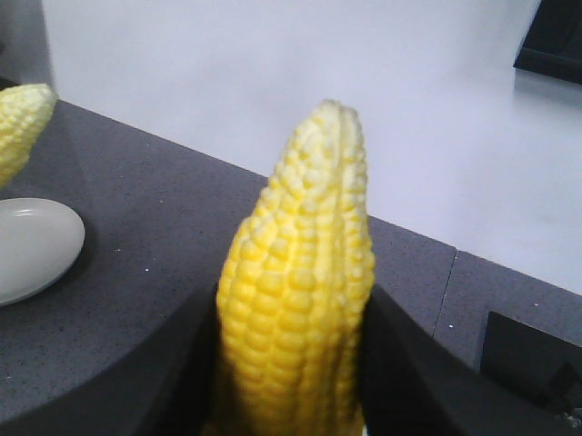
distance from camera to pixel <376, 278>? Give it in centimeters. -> 65.4
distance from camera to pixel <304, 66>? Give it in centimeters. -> 67.1
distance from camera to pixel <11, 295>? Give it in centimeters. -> 55.8
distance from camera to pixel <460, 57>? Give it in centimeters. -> 57.1
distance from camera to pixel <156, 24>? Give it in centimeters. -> 75.1
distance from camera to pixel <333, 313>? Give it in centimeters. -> 9.3
